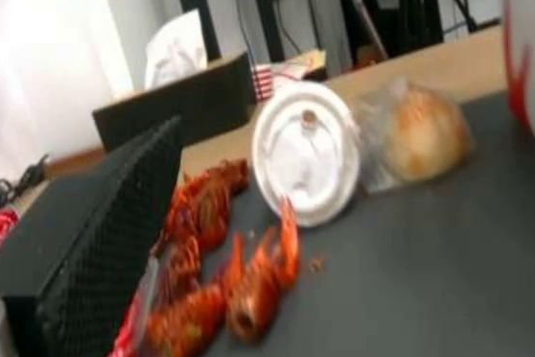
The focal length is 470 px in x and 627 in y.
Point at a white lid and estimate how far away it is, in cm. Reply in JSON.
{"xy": [304, 139], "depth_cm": 38.2}
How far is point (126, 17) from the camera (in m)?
0.834
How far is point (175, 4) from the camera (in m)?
0.998
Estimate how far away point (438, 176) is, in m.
0.402
